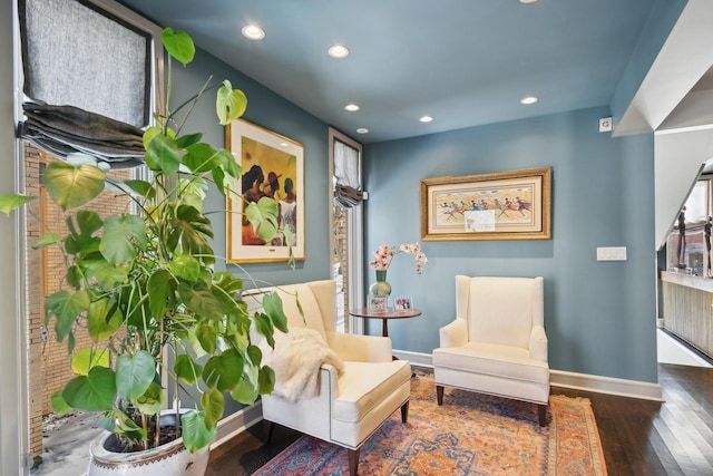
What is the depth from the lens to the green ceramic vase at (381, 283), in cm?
333.4
